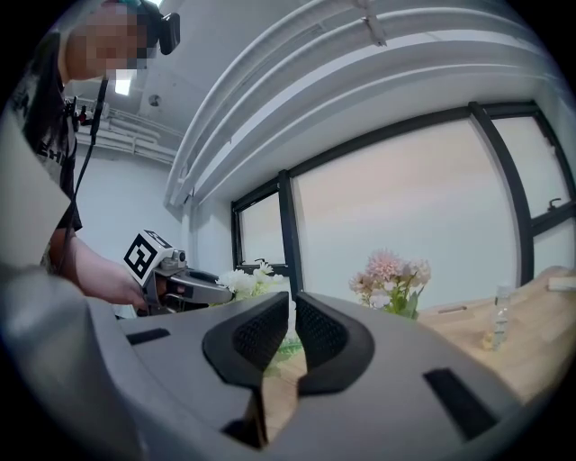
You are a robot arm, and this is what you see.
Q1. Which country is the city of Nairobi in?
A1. Kenya

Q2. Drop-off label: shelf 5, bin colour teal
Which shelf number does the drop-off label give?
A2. The label gives shelf 5.

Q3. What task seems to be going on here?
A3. Someone seems to be using hand-held grippers to handle or arrange flowers at a table.

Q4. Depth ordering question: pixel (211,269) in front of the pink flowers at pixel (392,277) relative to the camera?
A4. No

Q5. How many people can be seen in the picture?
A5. There is one person in the picture.

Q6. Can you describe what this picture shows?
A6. A fisheye view past a gripper's dark jaws shows white and pink flowers, a light wooden table, large frosted windows with dark frames, and a person on the left holding a device with a black-and-white marker on it.

